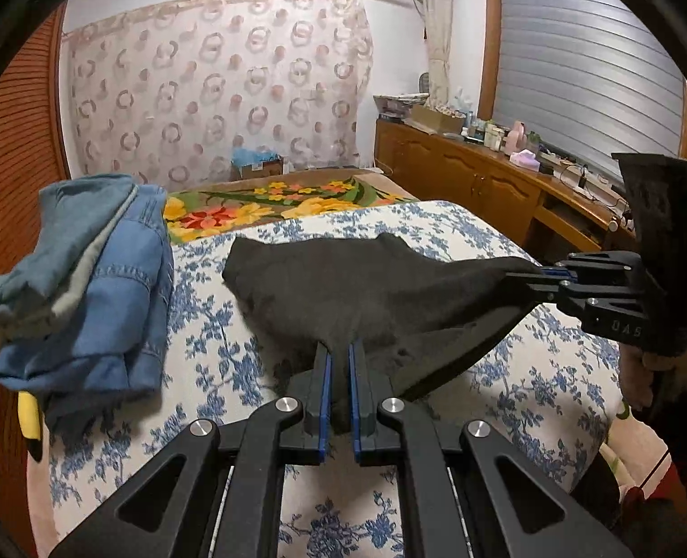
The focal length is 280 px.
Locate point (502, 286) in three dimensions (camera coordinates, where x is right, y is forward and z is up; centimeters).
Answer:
(10.5, 16.3, -0.4)

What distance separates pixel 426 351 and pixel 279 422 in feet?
0.319

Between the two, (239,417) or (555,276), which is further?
(239,417)

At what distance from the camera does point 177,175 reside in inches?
64.20

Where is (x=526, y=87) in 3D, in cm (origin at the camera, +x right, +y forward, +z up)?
(119.2, 118.4, 125.7)

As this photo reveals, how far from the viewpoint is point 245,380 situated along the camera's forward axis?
0.673 ft

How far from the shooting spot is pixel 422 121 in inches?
65.30

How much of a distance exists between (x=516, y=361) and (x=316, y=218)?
0.337 m

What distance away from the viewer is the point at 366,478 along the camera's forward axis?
0.494ft

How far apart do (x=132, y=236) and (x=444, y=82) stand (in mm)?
2284

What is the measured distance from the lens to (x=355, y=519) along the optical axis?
0.418ft

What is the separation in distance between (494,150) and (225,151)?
1.812 meters

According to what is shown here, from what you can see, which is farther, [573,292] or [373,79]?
[373,79]

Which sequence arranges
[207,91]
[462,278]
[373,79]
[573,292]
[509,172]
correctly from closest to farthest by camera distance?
[573,292]
[462,278]
[509,172]
[207,91]
[373,79]

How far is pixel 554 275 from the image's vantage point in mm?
149

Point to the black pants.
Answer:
[370, 287]

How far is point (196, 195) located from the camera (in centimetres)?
114.2

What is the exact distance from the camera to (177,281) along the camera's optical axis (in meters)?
0.292

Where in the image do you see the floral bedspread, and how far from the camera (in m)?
(550,386), 0.204 m
